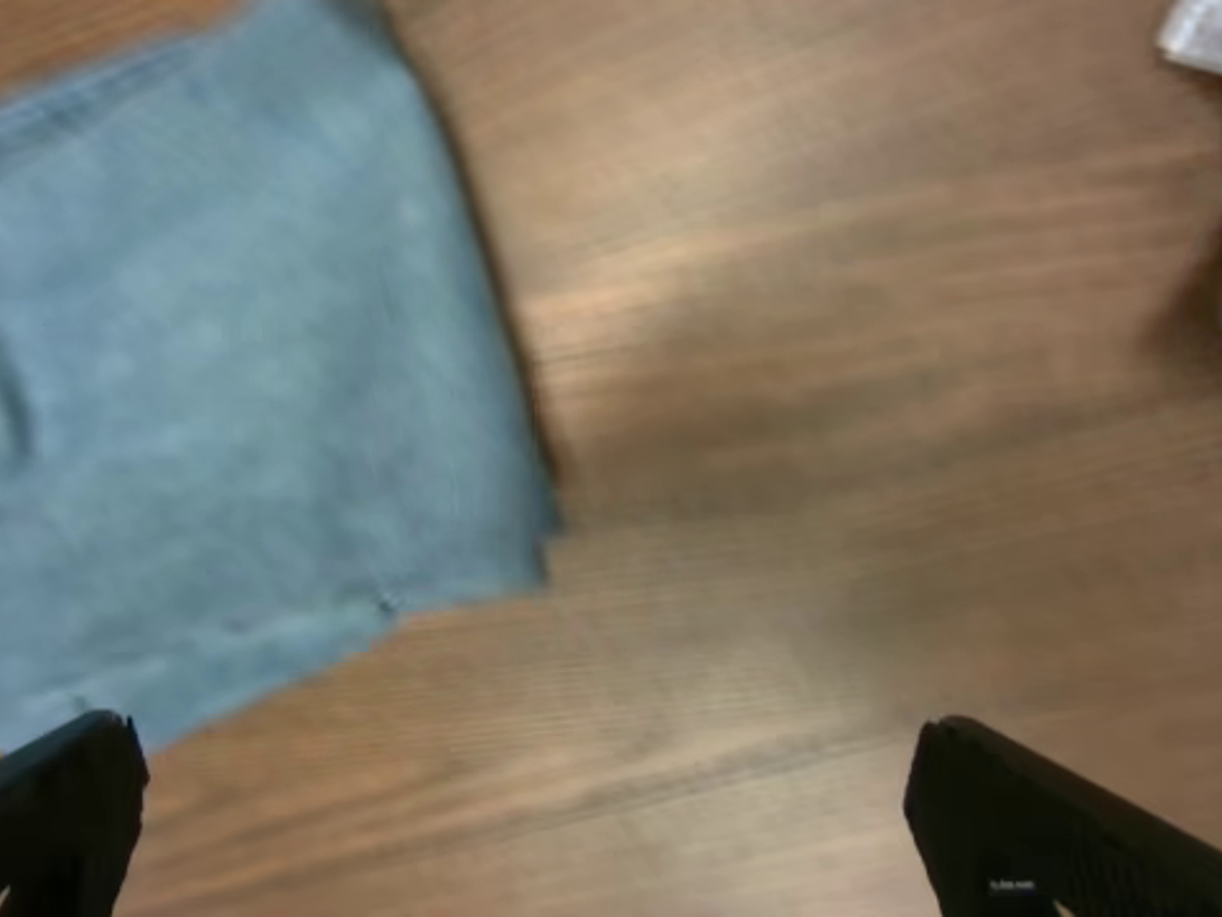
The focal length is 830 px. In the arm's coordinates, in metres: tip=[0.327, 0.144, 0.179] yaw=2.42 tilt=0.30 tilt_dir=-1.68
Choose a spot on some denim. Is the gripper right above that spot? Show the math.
Denim: at (128, 429)
Spot straight below the gripper: (626, 460)
Error right in the image ≈ -0.187 m
Error up in the image ≈ 0.003 m
Image right, in the arm's axes = (cos(yaw), sin(yaw)) = (cos(2.42), sin(2.42)) = (-0.751, 0.661)
Image up, in the arm's axes = (-sin(yaw), cos(yaw)) = (-0.661, -0.751)
Move = error right × image right + error up × image up = -0.187 × (-0.751, 0.661) + 0.003 × (-0.661, -0.751) = (0.138, -0.126) m
Goal = tip + move = (0.327, 0.144) + (0.138, -0.126) = (0.465, 0.018) m
Distance to move = √(0.138² + (-0.126)²) = 0.187 m
Lined up (within 0.02 m)? 0.187 ≥ 0.02, so no
